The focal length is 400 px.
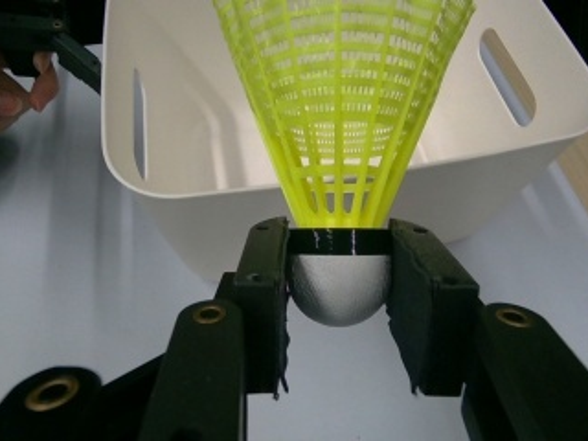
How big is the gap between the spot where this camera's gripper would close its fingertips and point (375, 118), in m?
0.04

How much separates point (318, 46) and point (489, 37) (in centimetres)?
28.2

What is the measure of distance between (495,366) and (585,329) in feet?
1.02

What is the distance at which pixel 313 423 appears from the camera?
268 mm

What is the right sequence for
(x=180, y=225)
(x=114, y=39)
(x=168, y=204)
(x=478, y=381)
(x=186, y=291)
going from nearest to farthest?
(x=478, y=381), (x=168, y=204), (x=180, y=225), (x=114, y=39), (x=186, y=291)

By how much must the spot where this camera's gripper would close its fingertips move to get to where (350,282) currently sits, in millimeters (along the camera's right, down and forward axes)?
(3, 8, -20)

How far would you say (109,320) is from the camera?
29.6 centimetres

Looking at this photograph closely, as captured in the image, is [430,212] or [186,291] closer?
[430,212]

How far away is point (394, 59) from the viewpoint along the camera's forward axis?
83 millimetres

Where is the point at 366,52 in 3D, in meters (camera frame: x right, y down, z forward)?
(0.015, -0.035, 0.082)

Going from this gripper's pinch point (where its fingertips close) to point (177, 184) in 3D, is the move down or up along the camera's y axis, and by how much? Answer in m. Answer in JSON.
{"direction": "up", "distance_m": 0.033}

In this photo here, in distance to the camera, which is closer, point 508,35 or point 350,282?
point 350,282

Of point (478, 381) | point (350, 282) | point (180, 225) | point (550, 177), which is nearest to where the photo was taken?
point (478, 381)

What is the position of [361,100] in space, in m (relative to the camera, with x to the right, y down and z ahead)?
(0.014, -0.026, 0.086)

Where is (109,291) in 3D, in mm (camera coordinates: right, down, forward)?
(-141, 54, 306)

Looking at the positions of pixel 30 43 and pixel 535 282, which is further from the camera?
pixel 535 282

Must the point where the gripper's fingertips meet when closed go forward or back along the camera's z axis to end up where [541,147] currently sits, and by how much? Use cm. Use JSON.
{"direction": "forward", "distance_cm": 8.5}

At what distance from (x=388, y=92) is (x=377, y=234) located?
3.2 cm

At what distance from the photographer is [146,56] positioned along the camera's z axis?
27.3 centimetres

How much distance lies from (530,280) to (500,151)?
174mm

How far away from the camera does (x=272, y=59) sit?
0.280 feet

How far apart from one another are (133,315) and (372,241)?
255mm

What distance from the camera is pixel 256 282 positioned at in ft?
0.24

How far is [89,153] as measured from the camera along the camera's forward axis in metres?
0.36

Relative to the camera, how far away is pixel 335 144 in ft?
0.29

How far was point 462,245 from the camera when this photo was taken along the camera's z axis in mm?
329
